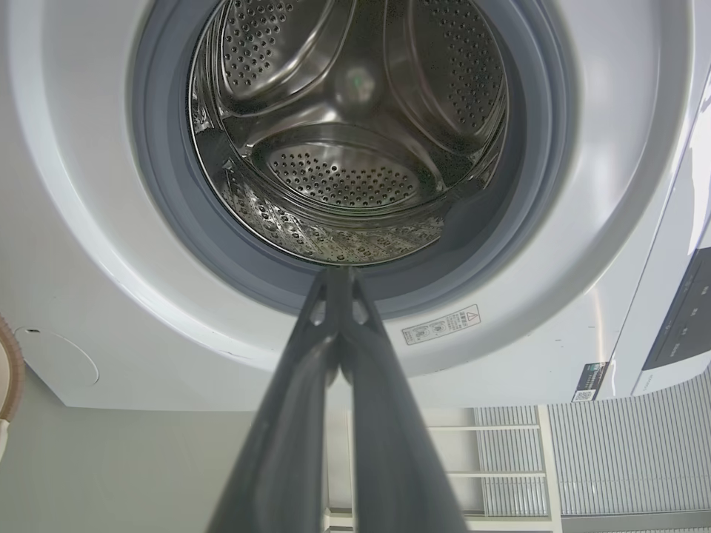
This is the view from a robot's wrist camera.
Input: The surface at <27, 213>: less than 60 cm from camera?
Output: yes
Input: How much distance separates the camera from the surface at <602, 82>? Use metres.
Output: 0.254 m
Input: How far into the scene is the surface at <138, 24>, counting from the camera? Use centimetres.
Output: 24.8 cm
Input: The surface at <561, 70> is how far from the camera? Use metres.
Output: 0.252 m
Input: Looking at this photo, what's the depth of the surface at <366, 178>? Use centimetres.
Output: 72.9 cm
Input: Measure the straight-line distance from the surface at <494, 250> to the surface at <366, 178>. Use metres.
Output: 0.439 m
